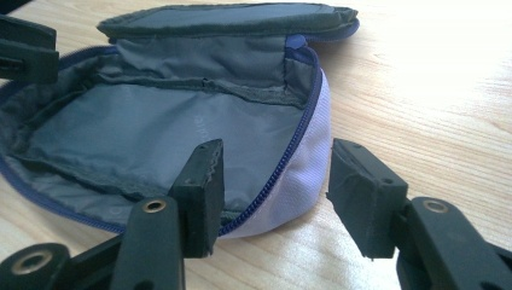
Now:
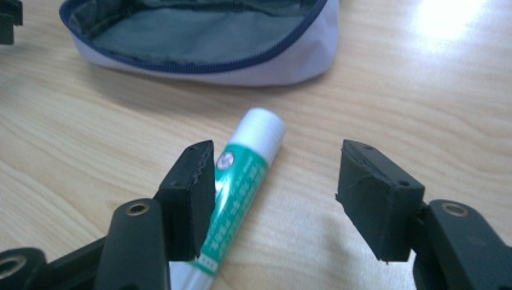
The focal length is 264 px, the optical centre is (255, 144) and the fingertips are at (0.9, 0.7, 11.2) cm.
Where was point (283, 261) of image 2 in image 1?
out of view
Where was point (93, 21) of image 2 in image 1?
[34, 108]
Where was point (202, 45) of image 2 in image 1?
[160, 148]
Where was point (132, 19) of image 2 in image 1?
[85, 101]
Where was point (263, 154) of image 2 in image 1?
out of view
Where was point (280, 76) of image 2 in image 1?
[251, 228]
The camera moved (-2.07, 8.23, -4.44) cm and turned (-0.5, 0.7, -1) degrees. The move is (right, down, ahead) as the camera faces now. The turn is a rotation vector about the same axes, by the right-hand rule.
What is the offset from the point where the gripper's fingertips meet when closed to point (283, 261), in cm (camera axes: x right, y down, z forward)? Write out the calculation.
Same point in image 1: out of view, so can't triangulate
Estimated depth ~ 12.0 cm
Right of the camera = (x - centre x) * depth / focal length = (283 - 255) * 12.0 / 264 = 1.3 cm
Down from the camera = (y - centre y) * depth / focal length = (261 - 144) * 12.0 / 264 = 5.3 cm
From the fingertips = (right, down, depth) - fingertips = (1.3, 5.3, 12.0) - (0.9, 0.7, 11.2) = (0.4, 4.6, 0.8) cm
Is that point where the fingertips would close? no
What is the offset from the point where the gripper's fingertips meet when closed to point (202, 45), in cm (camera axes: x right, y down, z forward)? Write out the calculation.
Same point in image 1: (160, 148)
Lens distortion: small
With the camera's turn undone = (160, 148) rotated by (0.5, -0.7, 1) degrees = (156, 144)
Shift in y = 144 - 45 = 99 px
Pixels from centre = 144 - 144 = 0 px
Depth = (focal length * move down - pixels from centre * move ahead) / shift = (264 * 8.23 - 0 * (-4.44)) / 99 = (2172.72 - 0) / 99 = 2172.72 / 99 = 21.9 cm
Right of the camera = (x - centre x) * depth / focal length = (202 - 255) * 21.9 / 264 = -4.4 cm
Down from the camera = (y - centre y) * depth / focal length = (45 - 144) * 21.9 / 264 = -8.2 cm
From the fingertips = (right, down, depth) - fingertips = (-4.4, -8.2, 21.9) - (0.9, 0.7, 11.2) = (-5.3, -8.9, 10.7) cm
Is that point where the fingertips would close? no
